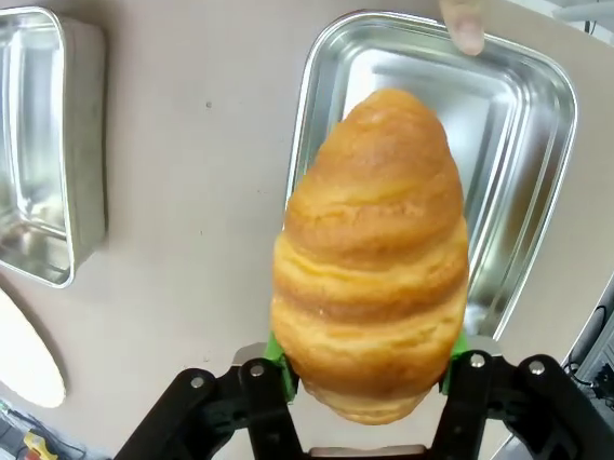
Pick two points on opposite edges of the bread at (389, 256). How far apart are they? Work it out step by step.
Real size ≈ 5.4 cm
Edges: (273, 251), (469, 261)
Size in pixels = √((469 − 273)² + (261 − 251)²) = 196 px
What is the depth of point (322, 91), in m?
0.183
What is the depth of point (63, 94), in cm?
16.7
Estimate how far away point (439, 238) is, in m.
0.095
